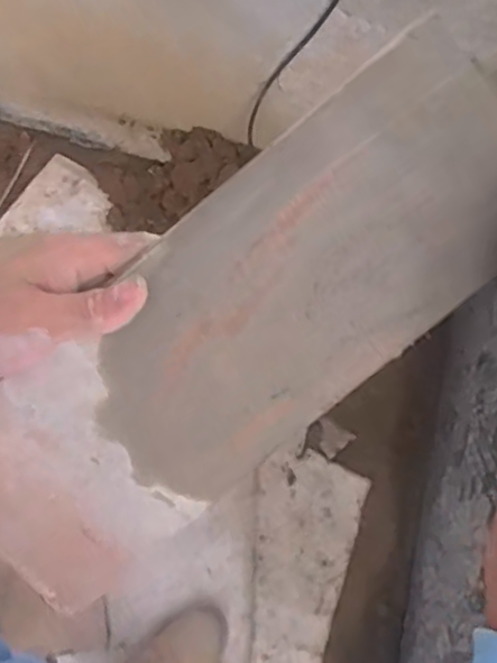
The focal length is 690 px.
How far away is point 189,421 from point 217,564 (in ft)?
3.494

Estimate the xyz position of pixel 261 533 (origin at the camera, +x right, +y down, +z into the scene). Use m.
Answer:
(0.025, 0.371, 1.384)

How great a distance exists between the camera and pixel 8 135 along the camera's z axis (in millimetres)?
1671

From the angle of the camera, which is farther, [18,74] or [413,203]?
[18,74]

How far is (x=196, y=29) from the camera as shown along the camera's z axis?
4.188ft

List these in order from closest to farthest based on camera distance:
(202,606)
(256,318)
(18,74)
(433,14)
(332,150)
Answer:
1. (332,150)
2. (256,318)
3. (433,14)
4. (202,606)
5. (18,74)

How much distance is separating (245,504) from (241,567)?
10.9 cm

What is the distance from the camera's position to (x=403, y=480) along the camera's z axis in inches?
58.25

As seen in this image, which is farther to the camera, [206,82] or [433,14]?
[206,82]

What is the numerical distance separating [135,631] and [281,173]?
47.34 inches

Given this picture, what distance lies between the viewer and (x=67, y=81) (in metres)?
1.533

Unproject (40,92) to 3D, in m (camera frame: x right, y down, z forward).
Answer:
(-0.501, -0.575, 1.585)

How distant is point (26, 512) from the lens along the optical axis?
0.379 meters

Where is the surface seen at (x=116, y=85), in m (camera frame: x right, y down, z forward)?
(-0.305, -0.563, 1.512)

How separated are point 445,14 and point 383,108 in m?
0.891

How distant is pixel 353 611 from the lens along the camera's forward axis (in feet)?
4.773

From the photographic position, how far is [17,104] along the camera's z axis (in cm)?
163.0

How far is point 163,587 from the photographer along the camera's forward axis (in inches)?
53.62

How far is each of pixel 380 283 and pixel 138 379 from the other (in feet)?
0.432

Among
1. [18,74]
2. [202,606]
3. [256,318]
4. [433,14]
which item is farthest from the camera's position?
[18,74]

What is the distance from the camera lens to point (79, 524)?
38.5 cm

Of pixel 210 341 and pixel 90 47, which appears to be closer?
pixel 210 341

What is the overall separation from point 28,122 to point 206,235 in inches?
59.43
